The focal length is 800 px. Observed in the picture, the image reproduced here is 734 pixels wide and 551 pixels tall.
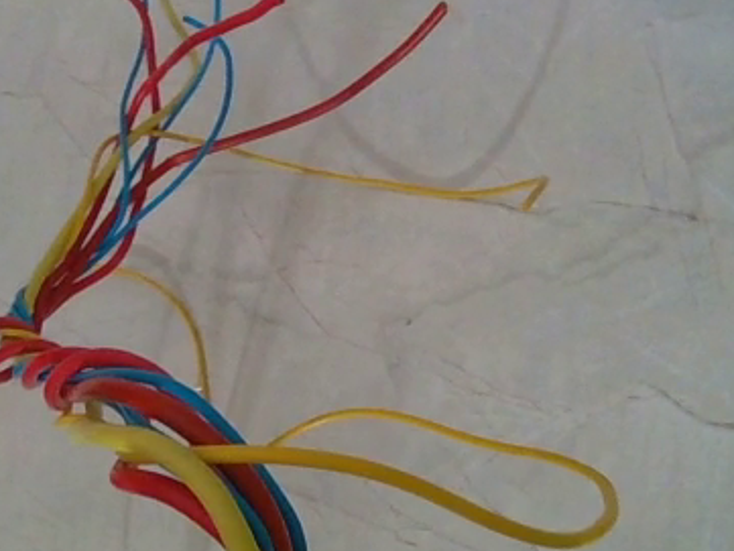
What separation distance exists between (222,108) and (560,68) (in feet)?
0.388

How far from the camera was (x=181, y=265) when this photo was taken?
28.1cm

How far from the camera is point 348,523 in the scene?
0.758ft

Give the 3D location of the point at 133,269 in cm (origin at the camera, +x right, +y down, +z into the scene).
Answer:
(-8.7, -0.2, 28.9)

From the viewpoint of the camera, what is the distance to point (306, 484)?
239 millimetres

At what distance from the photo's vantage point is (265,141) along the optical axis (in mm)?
280

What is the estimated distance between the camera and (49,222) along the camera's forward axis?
313 mm

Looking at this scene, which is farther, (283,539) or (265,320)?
(265,320)

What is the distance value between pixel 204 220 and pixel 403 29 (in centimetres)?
9.3

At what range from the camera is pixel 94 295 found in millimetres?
293

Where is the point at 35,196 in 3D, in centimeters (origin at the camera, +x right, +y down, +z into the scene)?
(-13.8, -3.3, 32.1)

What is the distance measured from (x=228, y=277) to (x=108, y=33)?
13.2cm

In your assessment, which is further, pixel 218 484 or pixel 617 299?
pixel 617 299

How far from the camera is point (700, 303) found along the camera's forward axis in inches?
8.32

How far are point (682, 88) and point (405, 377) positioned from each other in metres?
0.108

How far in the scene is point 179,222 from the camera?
28.6cm

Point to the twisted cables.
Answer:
[153, 401]

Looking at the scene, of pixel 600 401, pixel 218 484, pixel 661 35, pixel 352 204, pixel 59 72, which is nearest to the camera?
pixel 218 484
